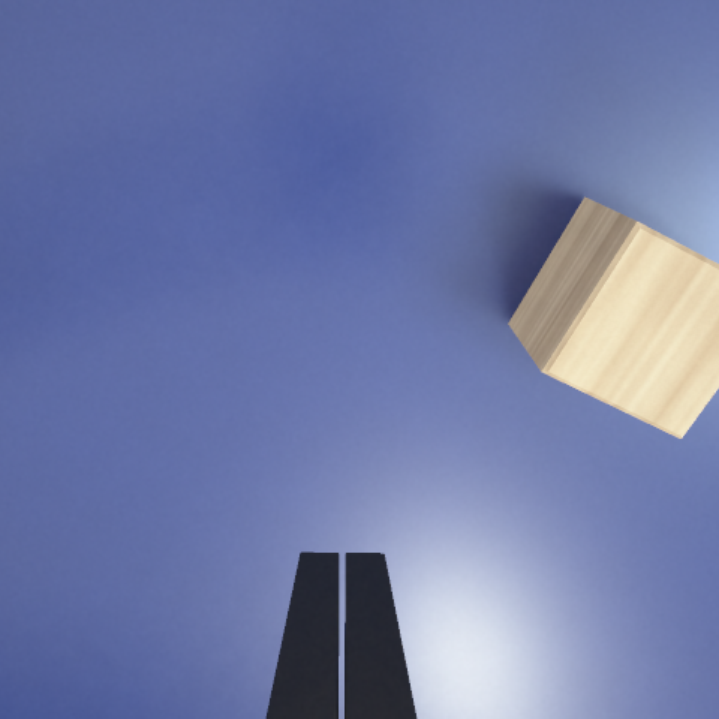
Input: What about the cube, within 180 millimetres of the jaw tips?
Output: Yes.
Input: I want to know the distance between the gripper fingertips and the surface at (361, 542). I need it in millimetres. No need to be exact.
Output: 188 millimetres.
